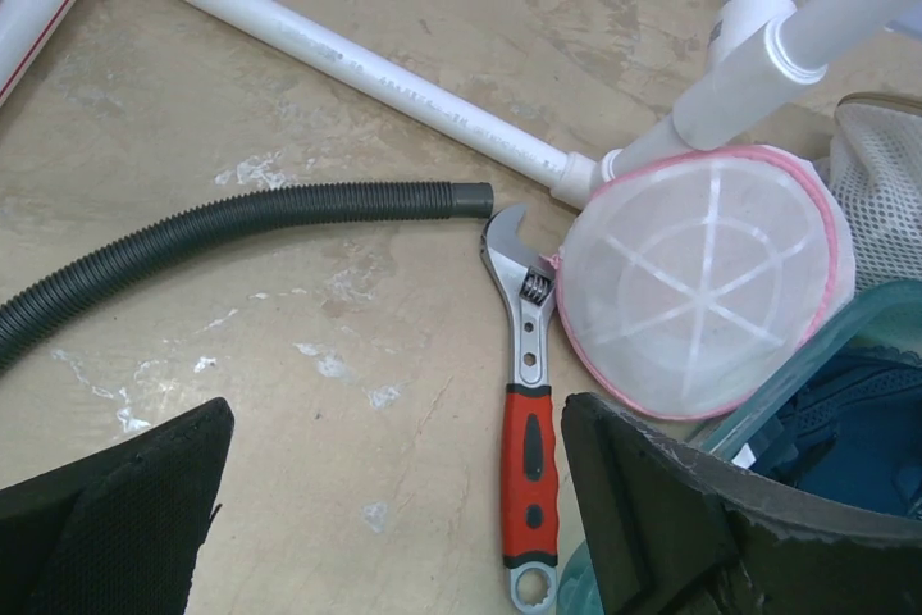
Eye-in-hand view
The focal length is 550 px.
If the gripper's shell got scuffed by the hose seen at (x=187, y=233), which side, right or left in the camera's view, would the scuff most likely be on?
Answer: left
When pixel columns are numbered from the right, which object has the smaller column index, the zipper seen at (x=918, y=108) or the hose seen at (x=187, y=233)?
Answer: the zipper
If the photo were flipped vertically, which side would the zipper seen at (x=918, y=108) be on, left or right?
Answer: right
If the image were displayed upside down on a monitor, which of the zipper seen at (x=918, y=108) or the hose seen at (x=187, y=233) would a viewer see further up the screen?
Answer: the hose
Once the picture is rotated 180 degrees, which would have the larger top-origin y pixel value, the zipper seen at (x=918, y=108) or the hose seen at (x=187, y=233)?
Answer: the zipper
